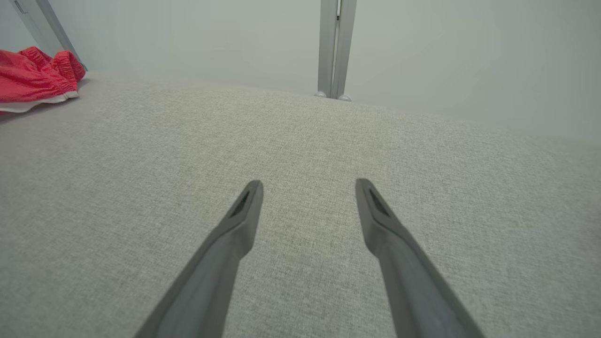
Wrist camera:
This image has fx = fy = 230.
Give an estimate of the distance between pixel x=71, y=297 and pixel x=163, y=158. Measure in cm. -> 12.9cm.
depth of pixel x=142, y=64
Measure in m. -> 0.793m.
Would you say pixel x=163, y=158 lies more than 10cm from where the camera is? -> Yes.
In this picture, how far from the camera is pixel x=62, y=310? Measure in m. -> 0.135m.
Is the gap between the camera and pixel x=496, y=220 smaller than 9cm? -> No.
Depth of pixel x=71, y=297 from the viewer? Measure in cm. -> 14.0cm.
